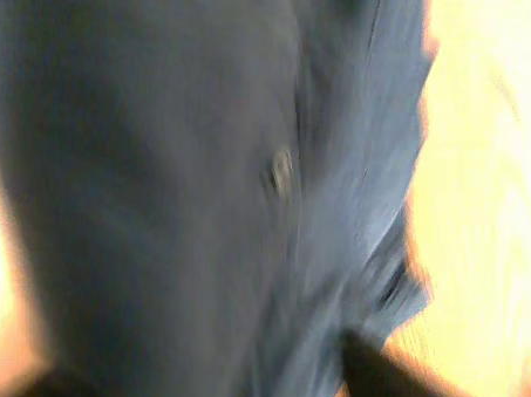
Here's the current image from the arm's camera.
How much more forward travel do the fingers need to be level with the navy fabric @ [215, 257] (m)? Return JSON. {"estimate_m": 0.103}
lateral delta fingertips to the navy fabric @ [215, 257]
Answer in m. Return JSON. Use signs: + is left. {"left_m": 0.004}
